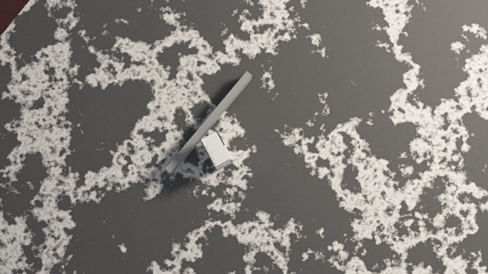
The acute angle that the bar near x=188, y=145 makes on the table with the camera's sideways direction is 50°.
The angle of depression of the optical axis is 83°.
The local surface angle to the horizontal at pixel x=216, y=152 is 0°.
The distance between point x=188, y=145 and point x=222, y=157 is 0.06 meters.
